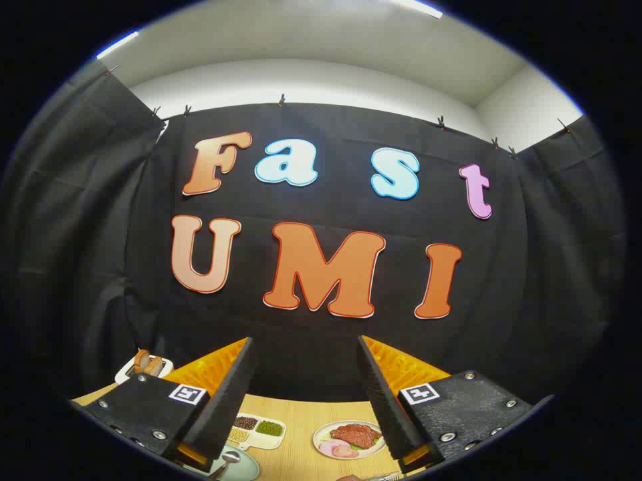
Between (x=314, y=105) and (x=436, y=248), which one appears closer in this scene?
(x=436, y=248)

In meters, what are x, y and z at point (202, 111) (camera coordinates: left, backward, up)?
(0.597, -0.819, 0.783)

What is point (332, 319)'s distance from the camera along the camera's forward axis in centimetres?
69.2

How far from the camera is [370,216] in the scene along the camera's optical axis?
0.728 metres

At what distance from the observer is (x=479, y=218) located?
0.719m

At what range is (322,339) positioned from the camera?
685 mm

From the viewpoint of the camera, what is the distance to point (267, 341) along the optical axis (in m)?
0.687

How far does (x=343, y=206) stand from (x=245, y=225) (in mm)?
347

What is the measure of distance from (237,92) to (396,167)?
0.950 meters

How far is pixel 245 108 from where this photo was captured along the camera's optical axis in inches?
31.95

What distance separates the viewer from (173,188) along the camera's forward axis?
77.2 cm

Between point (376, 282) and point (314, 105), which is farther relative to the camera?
point (314, 105)

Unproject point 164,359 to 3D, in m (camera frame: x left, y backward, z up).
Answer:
(0.428, -0.397, -0.374)

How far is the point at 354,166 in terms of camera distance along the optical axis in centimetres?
75.2

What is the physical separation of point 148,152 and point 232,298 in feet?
3.105

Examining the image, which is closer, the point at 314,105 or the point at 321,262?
the point at 321,262

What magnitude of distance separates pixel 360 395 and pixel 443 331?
1.435 feet
